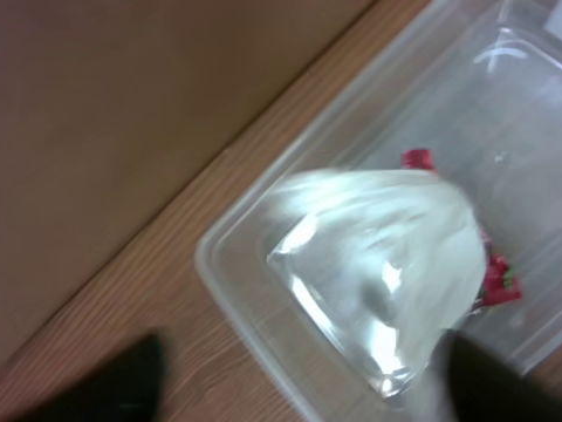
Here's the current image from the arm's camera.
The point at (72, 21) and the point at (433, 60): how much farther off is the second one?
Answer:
~0.106 m
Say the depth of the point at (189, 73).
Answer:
~0.285 m
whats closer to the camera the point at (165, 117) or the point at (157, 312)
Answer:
the point at (165, 117)
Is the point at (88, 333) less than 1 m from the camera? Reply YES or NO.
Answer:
YES
